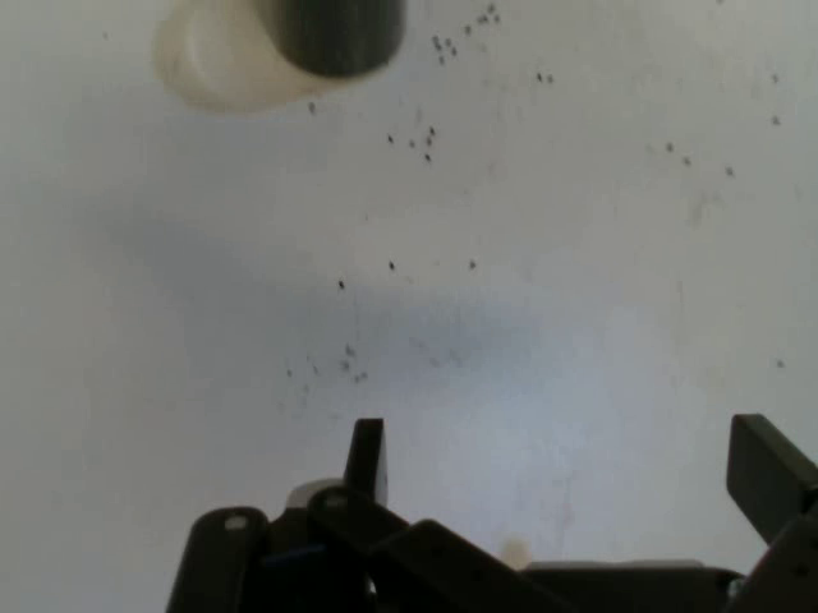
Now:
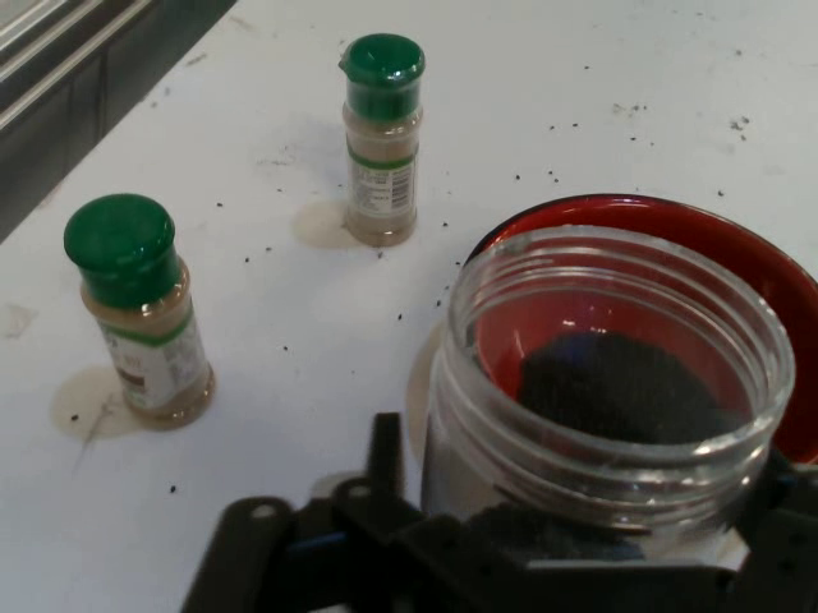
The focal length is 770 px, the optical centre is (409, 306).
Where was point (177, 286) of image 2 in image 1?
out of view
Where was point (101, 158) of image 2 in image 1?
out of view
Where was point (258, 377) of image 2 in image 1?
out of view
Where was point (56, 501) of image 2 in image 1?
out of view
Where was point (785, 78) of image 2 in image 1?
out of view
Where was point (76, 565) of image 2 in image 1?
out of view
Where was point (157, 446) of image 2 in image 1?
out of view
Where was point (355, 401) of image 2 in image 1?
out of view
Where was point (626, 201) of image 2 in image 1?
out of view
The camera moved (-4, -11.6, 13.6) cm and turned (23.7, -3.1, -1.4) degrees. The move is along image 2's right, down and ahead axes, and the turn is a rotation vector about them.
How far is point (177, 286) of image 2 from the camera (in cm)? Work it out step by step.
Same point in image 1: out of view, so can't triangulate
Depth by eye: about 28.3 cm
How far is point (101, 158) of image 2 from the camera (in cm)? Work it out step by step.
Same point in image 1: out of view, so can't triangulate
Depth by eye: about 44.3 cm
